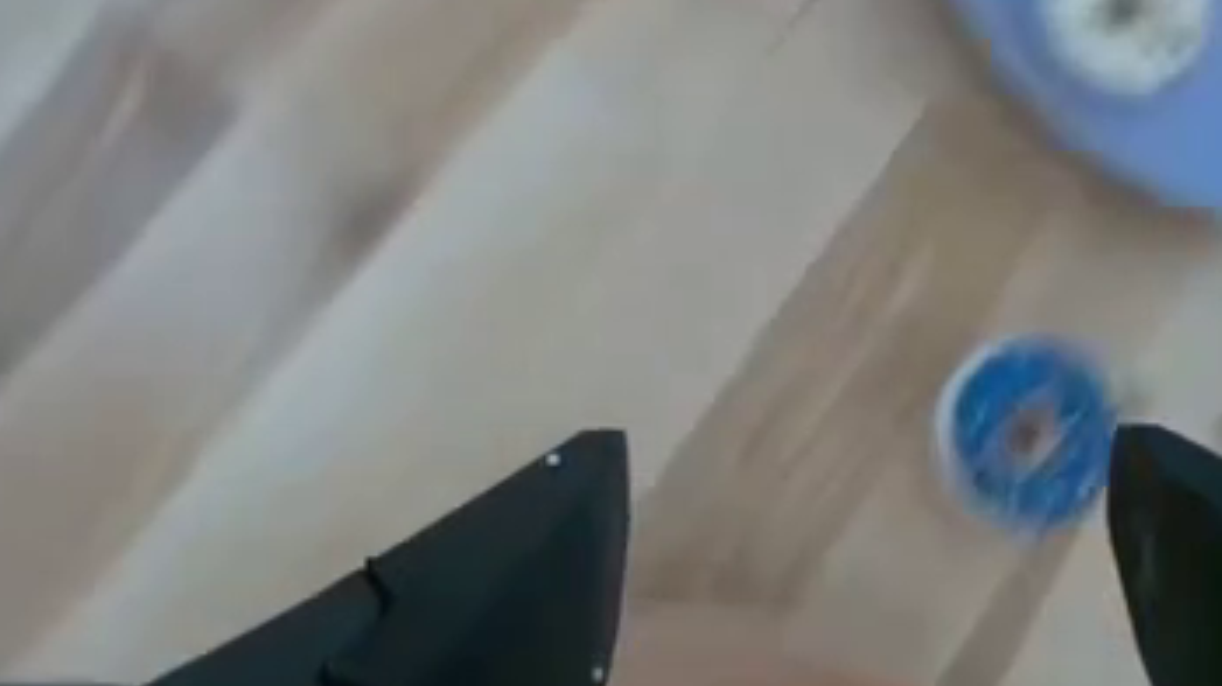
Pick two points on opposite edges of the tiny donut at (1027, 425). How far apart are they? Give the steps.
Physical size ≈ 4.8 cm
Opposite edges: (1003, 525), (1041, 336)
Size in pixels = √((1041 - 1003)² + (525 - 336)²) = 193 px
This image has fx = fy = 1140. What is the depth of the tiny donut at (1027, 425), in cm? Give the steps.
Depth = focal length · physical size / size in pixels = 1140 · 4.8 / 193 = 28.4 cm
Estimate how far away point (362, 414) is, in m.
0.261
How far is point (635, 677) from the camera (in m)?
0.269
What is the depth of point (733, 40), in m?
0.295
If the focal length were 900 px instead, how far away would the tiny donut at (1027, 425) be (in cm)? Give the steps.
Depth = focal length · physical size / size in pixels = 900 · 4.8 / 193 = 22.4 cm
